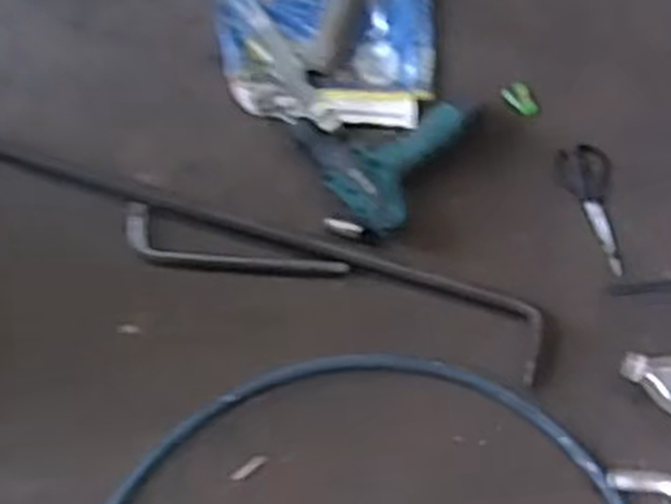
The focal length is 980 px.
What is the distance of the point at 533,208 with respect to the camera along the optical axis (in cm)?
113.6

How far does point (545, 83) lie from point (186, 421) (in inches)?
22.58

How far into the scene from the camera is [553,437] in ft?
3.565

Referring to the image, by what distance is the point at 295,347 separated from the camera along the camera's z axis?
1.162 metres

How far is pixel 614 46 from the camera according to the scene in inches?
45.73

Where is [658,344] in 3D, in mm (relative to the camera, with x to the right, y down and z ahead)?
(373, 107, 1105)

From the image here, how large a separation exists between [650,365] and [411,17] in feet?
1.625

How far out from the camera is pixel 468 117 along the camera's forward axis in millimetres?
1145

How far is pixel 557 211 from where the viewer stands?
1.135 meters

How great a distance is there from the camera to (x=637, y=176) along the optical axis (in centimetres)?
114.1

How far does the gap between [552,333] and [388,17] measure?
1.384 feet

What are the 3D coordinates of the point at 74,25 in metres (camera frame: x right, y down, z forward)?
(-0.322, -0.283, 1.245)

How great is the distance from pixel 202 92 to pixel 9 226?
26.7 centimetres

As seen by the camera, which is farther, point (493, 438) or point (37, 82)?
point (37, 82)

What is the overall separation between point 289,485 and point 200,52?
0.519 m

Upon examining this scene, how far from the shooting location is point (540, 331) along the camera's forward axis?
1.106 meters

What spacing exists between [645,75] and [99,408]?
756 millimetres

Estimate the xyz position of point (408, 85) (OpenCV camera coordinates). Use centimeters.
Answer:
(8.8, -19.9, 115.6)

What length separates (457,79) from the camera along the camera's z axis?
45.57 inches
